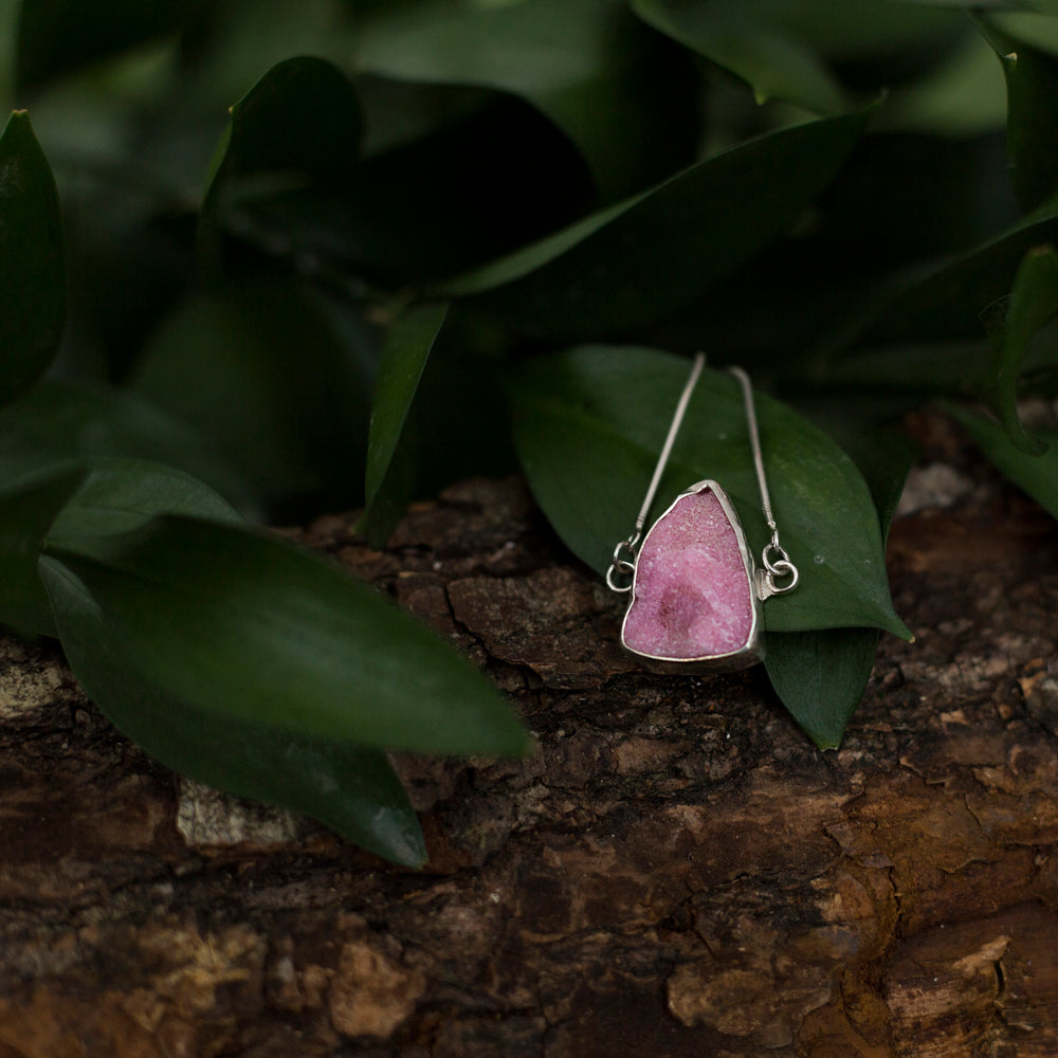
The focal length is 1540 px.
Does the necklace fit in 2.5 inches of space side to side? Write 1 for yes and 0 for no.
1
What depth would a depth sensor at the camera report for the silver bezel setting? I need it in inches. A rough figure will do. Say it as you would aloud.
Eight inches.
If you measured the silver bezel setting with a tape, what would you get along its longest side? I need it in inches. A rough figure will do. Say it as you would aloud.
One inch.
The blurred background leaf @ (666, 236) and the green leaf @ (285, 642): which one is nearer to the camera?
The green leaf.
